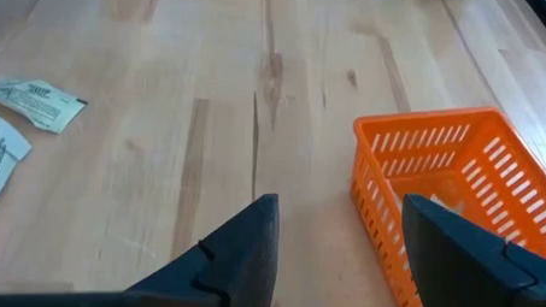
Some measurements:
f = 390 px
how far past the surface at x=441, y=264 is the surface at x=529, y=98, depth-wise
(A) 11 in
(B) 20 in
(A)
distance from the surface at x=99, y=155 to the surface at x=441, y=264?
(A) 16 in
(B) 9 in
(B)
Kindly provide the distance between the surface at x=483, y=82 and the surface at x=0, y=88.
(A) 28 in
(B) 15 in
(B)
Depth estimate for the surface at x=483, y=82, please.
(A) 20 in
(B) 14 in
(B)
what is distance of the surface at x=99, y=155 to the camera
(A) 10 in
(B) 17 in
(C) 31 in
(A)
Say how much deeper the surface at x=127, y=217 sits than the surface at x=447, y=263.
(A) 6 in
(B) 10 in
(A)
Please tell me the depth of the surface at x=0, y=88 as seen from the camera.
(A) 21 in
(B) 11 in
(B)
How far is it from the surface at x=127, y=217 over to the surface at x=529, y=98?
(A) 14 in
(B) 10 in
(A)
